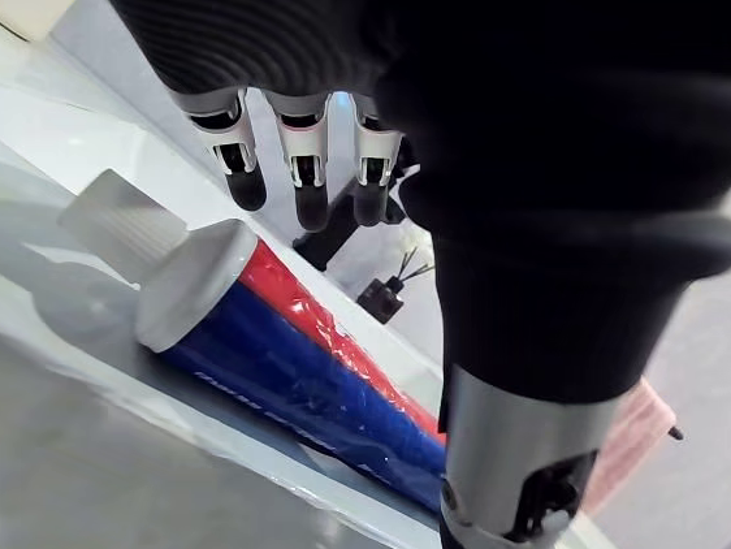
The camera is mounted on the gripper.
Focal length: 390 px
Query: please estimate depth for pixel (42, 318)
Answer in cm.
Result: That's 6.4 cm.
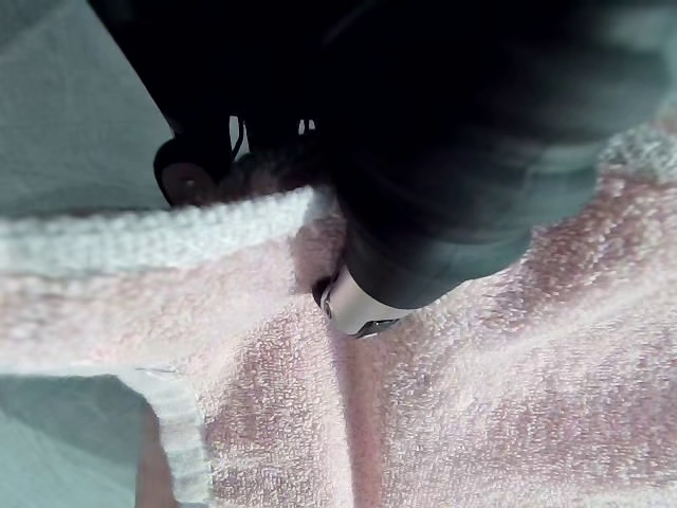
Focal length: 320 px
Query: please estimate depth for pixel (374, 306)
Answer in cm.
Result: That's 9.0 cm.
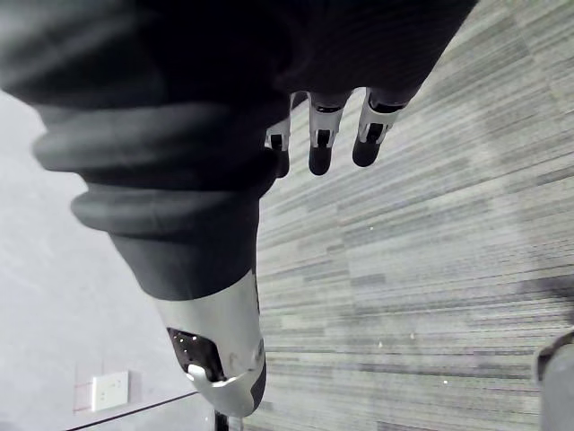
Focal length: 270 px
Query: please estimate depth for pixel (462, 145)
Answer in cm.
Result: That's 58.9 cm.
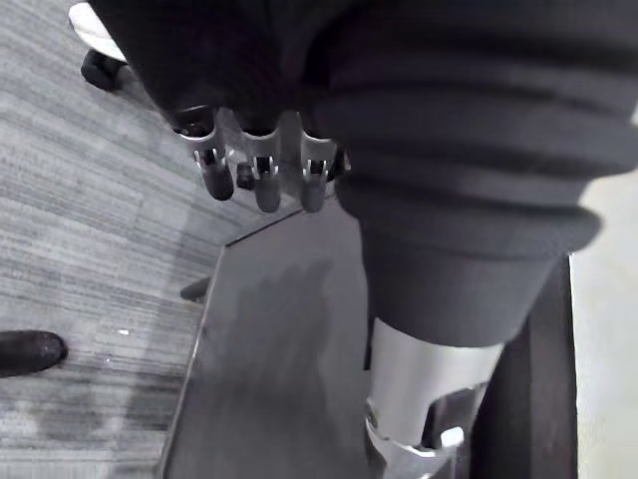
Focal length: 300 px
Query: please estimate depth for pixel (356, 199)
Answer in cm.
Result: That's 5.9 cm.
